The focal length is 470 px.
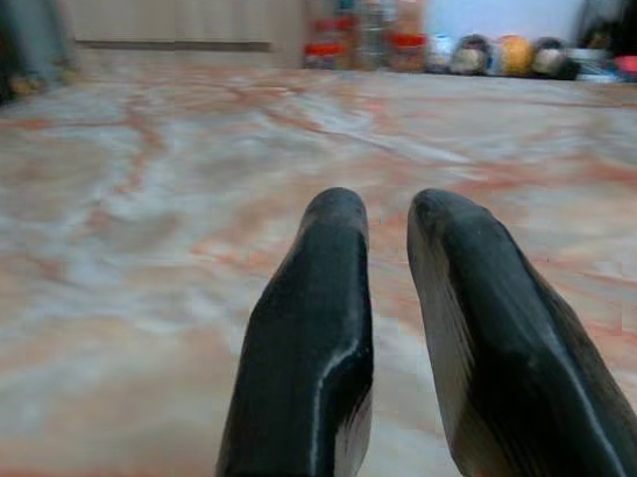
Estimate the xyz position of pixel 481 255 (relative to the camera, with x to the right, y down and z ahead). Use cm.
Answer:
(2.4, 0.2, 6.9)

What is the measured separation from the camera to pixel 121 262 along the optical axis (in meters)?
0.310

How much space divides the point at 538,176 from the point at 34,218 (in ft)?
1.388

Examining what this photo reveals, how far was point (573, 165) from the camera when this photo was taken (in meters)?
0.436

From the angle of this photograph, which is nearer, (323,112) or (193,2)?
(323,112)

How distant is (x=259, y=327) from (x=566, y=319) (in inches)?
1.76

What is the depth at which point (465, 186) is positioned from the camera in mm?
399

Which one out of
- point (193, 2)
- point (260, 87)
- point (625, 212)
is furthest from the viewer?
point (193, 2)

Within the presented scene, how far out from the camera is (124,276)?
297 mm

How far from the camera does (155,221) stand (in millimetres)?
357

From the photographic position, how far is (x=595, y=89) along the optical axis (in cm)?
76.7

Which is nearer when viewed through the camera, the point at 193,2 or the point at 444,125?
the point at 444,125

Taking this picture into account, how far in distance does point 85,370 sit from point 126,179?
9.29 inches

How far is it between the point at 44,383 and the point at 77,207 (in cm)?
19.4

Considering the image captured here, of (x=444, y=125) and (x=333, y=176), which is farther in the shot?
(x=444, y=125)

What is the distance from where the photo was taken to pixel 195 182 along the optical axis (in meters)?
0.419

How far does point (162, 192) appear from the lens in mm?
402

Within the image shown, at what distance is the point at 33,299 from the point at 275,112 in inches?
15.50

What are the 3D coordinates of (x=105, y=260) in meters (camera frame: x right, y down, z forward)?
(-0.142, 0.014, 0.314)

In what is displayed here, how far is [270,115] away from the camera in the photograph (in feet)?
1.934

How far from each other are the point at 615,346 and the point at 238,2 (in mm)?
1055

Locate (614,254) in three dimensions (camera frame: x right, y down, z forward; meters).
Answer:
(0.193, 0.010, 0.304)

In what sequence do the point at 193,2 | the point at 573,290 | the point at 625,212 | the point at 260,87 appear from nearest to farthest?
the point at 573,290, the point at 625,212, the point at 260,87, the point at 193,2
